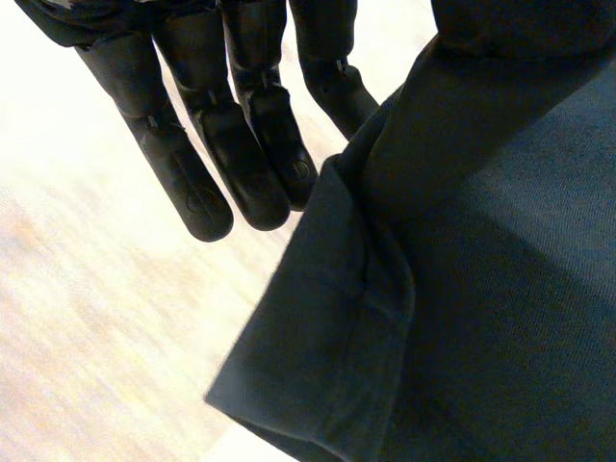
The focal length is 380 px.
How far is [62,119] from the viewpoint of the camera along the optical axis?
19.36 inches

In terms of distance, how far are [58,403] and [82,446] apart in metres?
0.063

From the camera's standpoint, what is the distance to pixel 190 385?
0.526 metres

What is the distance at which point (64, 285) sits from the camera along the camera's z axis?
0.481 metres

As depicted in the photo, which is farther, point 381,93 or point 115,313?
point 381,93

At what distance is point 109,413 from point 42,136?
0.371 metres

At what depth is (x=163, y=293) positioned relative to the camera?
1.710ft

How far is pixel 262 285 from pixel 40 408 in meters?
0.315

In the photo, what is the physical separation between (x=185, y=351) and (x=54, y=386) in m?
0.160

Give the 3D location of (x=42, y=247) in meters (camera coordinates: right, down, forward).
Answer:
(-0.338, 0.017, 0.476)

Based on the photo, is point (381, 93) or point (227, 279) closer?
point (227, 279)

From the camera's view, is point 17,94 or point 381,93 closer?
point 17,94

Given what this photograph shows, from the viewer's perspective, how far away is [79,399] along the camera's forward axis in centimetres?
47.9

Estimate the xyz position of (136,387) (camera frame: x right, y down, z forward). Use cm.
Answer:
(-23.1, 20.5, 50.2)

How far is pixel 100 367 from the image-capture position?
0.490 m

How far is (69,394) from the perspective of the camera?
18.73 inches

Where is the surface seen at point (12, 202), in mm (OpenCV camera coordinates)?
(-371, -40, 468)

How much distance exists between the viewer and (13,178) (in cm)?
47.0

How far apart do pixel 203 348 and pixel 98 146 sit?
1.024 ft

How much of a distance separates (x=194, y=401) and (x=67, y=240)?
10.90 inches

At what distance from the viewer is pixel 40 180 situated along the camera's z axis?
479mm
